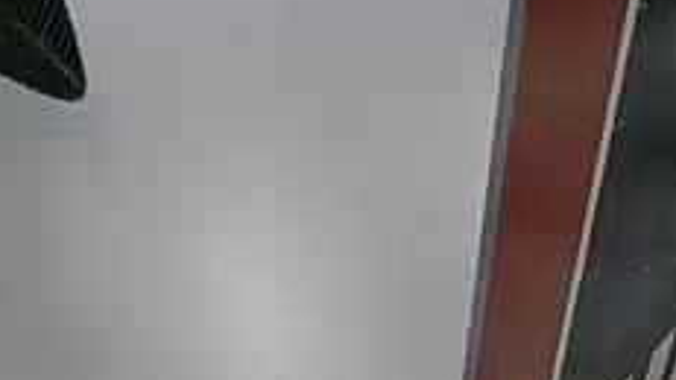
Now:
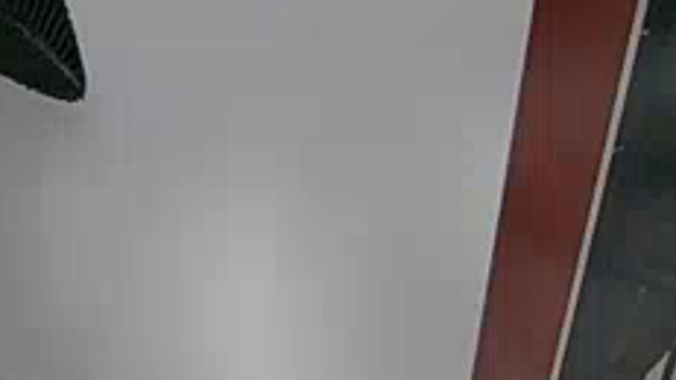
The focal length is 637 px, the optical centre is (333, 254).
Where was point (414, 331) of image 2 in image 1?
[407, 294]
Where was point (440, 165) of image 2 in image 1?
[427, 127]
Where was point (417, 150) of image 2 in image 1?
[403, 112]
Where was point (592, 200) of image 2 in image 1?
[593, 177]
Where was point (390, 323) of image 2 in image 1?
[383, 285]
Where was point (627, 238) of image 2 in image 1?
[630, 215]
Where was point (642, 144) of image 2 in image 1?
[642, 120]
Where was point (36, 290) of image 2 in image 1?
[30, 246]
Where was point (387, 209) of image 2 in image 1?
[376, 170]
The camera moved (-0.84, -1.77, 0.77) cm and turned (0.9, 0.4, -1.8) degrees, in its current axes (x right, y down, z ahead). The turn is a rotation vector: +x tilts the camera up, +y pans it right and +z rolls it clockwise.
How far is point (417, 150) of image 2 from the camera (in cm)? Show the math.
Same point in image 1: (403, 112)
Lens distortion: small
Corrected for the turn = (403, 112) rotated by (-0.9, -0.4, 1.8) degrees = (403, 125)
Parallax in y = 125 - 150 = -25 px
Pixels from centre = 125 - 254 = -129 px
Depth = (focal length · move down - pixels from centre · move ahead) / parallax = (637 · (-1.77) - (-129) · 0.77) / (-25) = (-1127.49 - (-99.33)) / (-25) = -1028.16 / (-25) = 41.1 cm
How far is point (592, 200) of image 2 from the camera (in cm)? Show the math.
Same point in image 1: (593, 177)
Lens distortion: small
Corrected for the turn = (593, 177) rotated by (-0.9, -0.4, 1.8) degrees = (590, 195)
Parallax in y = 195 - 200 = -5 px, too small to triangulate
Estimated depth ≈ 290.6 cm
